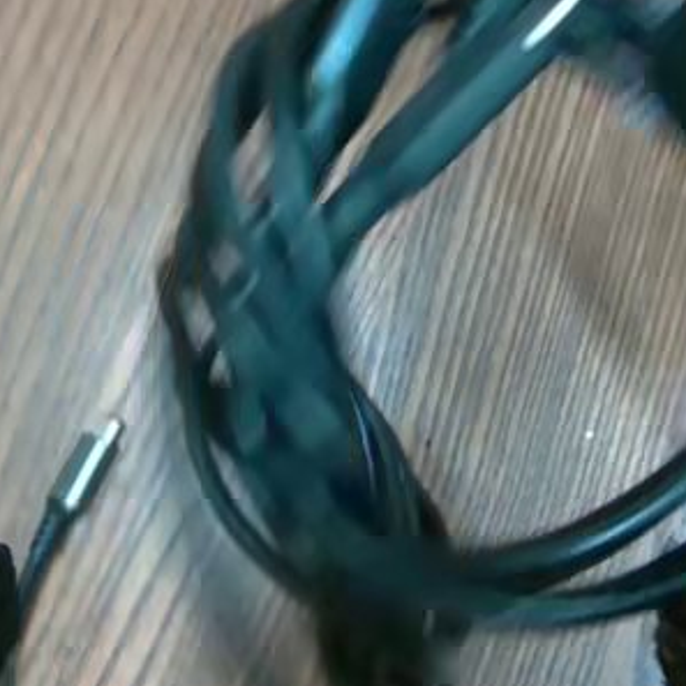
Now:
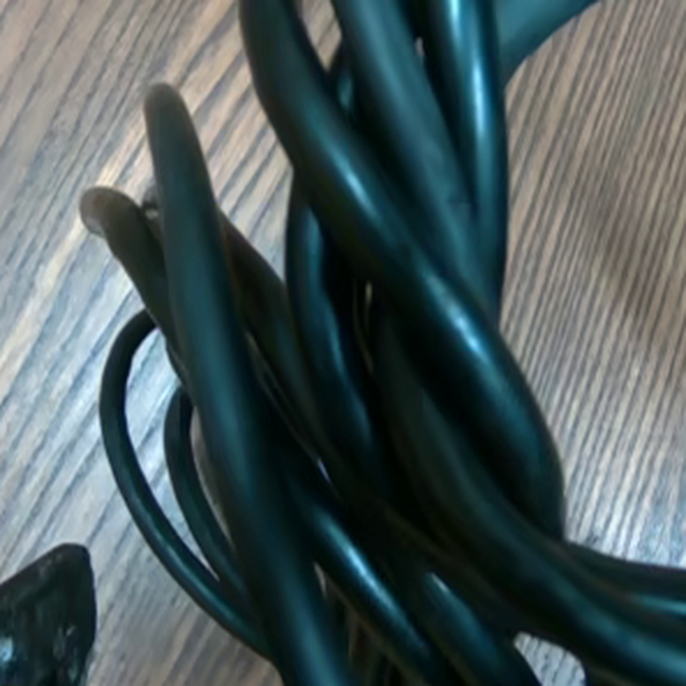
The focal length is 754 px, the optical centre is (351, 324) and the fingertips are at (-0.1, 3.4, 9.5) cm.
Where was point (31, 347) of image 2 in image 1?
[146, 339]
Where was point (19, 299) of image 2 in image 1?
[135, 301]
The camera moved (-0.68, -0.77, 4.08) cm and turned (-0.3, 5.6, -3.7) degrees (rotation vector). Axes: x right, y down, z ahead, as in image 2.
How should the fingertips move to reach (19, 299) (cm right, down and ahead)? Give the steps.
Match in image 1: (135, 301)
Lens distortion: small
Corrected for the turn = (135, 301) rotated by (0.3, -5.6, 3.7) degrees = (55, 279)
Disparity in x = 55 - 19 = 36 px
Pixels from centre = 55 - 351 = -296 px
Depth = (focal length * move right - pixels from centre * move ahead) / disparity = (754 * (-0.68) - (-296) * 4.08) / 36 = (-512.72 - (-1207.68)) / 36 = 694.96 / 36 = 19.3 cm
Right of the camera = (x - centre x) * depth / focal length = (19 - 351) * 19.3 / 754 = -8.5 cm
Down from the camera = (y - centre y) * depth / focal length = (299 - 324) * 19.3 / 754 = -0.6 cm
From the fingertips = (right, down, depth) - fingertips = (-8.5, -0.6, 19.3) - (-0.1, 3.4, 9.5) = (-8.4, -4.0, 9.8) cm
Would closing now pinch that exact spot? no
